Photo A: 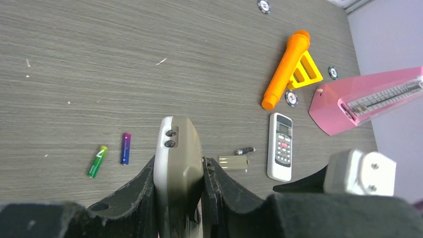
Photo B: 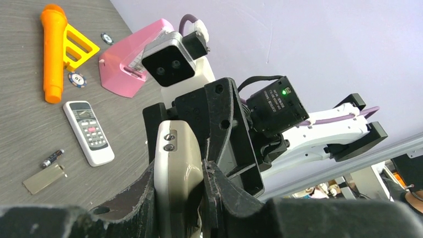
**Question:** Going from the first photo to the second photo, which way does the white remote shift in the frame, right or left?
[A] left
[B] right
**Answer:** [A] left

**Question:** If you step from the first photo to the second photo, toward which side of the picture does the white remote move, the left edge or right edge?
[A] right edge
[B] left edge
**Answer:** [B] left edge

